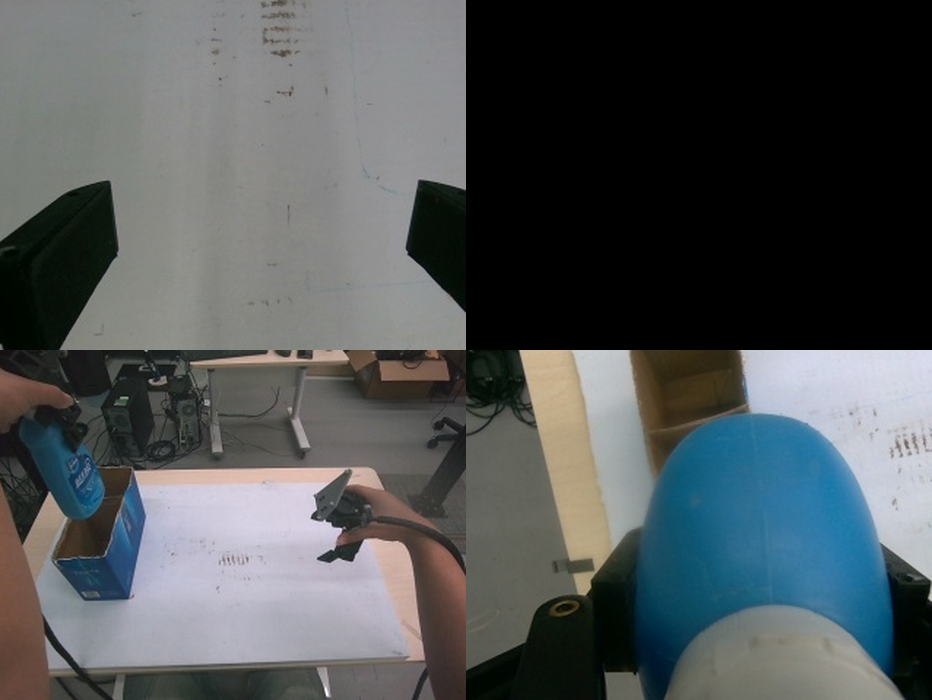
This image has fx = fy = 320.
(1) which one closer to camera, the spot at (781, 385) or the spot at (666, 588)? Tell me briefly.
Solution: The closer one is the spot at (666, 588).
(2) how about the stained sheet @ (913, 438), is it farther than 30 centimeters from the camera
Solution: yes
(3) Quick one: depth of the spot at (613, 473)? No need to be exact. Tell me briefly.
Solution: 48 centimeters or so.
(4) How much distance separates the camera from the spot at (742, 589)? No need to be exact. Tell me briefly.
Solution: It's about 6 centimeters away.
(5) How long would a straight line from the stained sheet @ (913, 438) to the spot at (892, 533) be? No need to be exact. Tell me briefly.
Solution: Somewhere around 13 centimeters.
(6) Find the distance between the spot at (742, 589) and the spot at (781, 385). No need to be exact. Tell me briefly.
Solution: Straight line: 43 centimeters.
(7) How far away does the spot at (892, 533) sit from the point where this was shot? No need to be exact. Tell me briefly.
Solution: Approximately 43 centimeters.
